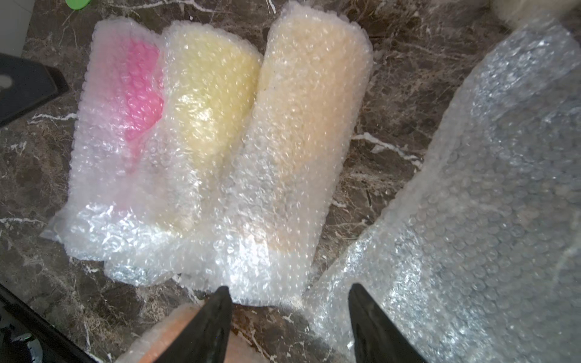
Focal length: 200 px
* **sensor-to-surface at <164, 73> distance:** 7.0 inches
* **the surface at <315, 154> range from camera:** 6.2 inches
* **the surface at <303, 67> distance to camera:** 5.8 inches
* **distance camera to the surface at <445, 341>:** 7.3 inches
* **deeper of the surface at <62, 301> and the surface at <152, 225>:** the surface at <62, 301>
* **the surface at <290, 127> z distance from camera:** 6.0 inches
